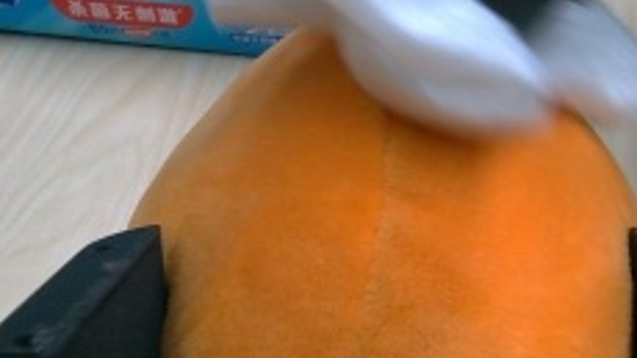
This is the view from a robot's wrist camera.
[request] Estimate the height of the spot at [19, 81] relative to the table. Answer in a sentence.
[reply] Its height is 0.0 inches.
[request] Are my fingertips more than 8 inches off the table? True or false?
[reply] False
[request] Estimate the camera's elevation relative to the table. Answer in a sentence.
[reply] The camera is at 7.2 inches.
